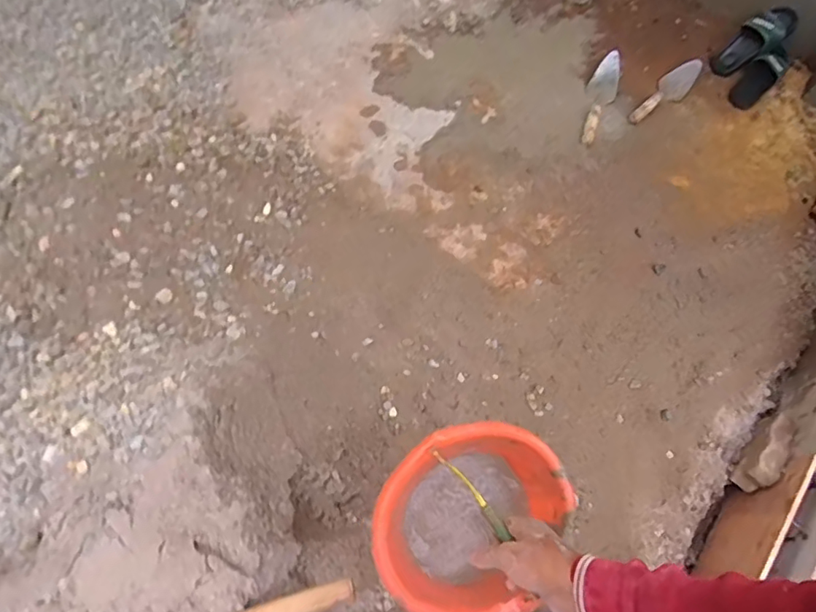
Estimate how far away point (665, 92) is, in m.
1.63
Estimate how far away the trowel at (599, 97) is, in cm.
163.5
